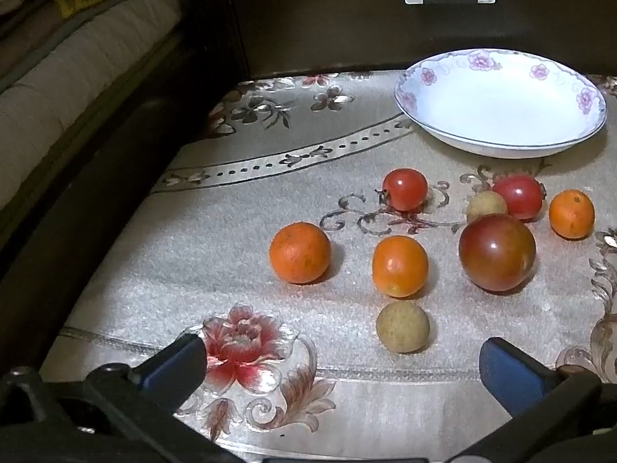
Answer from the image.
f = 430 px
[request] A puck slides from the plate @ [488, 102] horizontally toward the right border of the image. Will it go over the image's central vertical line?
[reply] No.
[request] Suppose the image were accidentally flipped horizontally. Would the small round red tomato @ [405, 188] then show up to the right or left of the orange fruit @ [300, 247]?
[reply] Left.
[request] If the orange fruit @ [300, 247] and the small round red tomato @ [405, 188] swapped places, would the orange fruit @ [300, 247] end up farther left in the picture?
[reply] No.
